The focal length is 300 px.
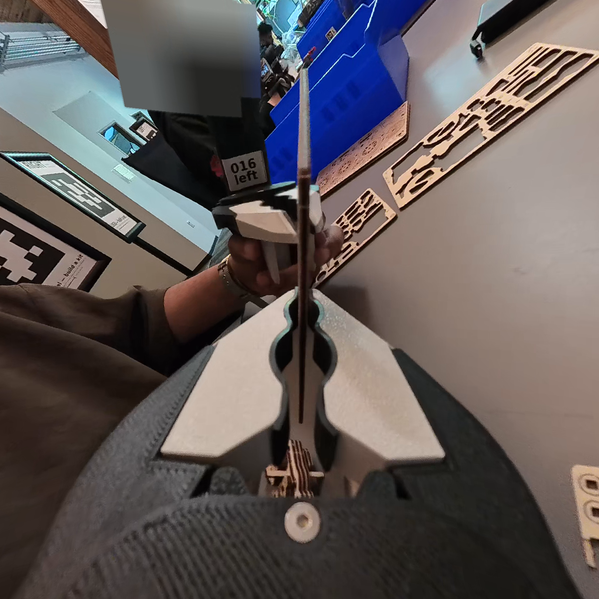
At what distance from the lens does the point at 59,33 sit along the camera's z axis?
4247 mm

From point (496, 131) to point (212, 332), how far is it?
40.3cm

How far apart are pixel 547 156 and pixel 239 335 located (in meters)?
0.244

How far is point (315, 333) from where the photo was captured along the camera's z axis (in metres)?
0.107

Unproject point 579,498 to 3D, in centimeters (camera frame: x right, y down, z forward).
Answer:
(10.5, 7.5, 10.6)

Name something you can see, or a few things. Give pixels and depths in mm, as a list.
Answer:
- counter before blue bins (353,88): 415 mm

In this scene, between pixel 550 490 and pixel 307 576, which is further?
pixel 550 490

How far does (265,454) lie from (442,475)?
38mm

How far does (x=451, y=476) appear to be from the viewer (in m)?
0.058

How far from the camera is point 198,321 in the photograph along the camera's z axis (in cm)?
42.1

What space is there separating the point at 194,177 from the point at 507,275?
131.4 cm

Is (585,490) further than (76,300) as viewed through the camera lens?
No

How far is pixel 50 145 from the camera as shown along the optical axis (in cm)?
353.9

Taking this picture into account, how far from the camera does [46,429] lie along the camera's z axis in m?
0.275

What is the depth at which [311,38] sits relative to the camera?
4.336ft

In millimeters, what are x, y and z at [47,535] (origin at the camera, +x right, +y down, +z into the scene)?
(-197, 185, 226)

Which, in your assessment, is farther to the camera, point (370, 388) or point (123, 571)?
point (370, 388)

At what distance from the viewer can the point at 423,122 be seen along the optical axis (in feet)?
1.196
